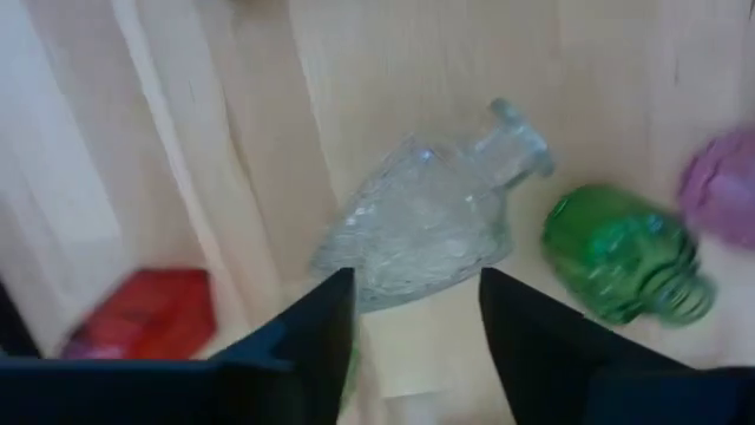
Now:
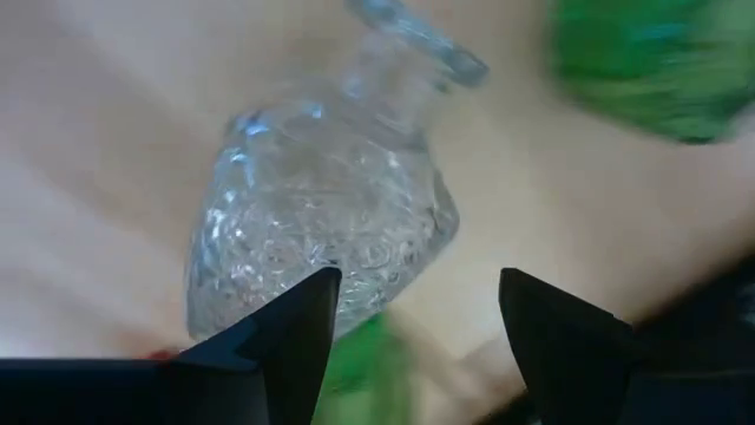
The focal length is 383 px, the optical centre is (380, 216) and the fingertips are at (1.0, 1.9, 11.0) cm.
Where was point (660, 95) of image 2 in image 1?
[593, 282]
